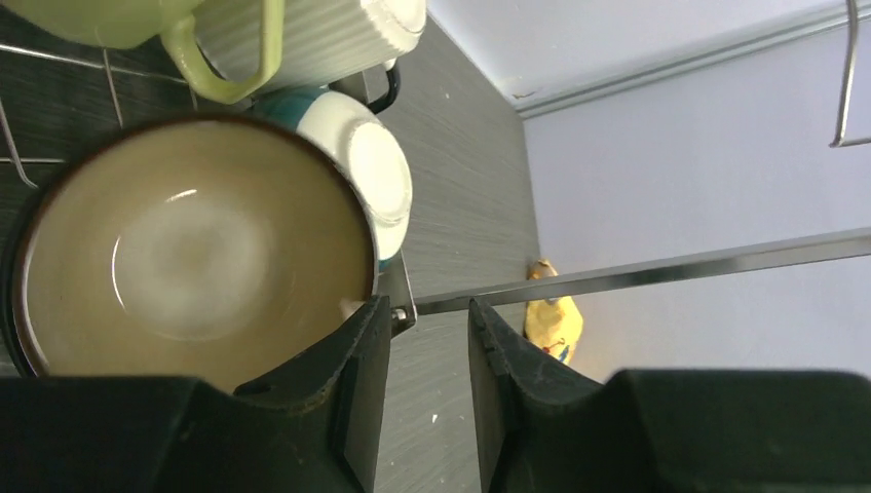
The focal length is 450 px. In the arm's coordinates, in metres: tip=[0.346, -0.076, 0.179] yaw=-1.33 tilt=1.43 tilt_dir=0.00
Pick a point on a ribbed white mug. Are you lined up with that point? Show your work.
Ribbed white mug: at (346, 35)
Going straight down, the gripper lands at: (286, 328)
Offset right in the image ~ -0.020 m (as if seen from straight overhead; perspective puts the point's pixel right of the landing spot)
Offset up in the image ~ 0.127 m
Image right, in the arm's axes = (cos(yaw), sin(yaw)) = (cos(-1.33), sin(-1.33)) = (0.238, -0.971)
Image up, in the arm's axes = (-sin(yaw), cos(yaw)) = (0.971, 0.238)
Move = offset right * image right + offset up * image up = -0.020 * (0.238, -0.971) + 0.127 * (0.971, 0.238) = (0.119, 0.050) m
New position = tip + move = (0.346, -0.076) + (0.119, 0.050) = (0.465, -0.026) m
Length of the move = sqrt(0.119**2 + 0.050**2) = 0.129 m
Lined up (within 0.02 m)? 0.129 >= 0.02, so no
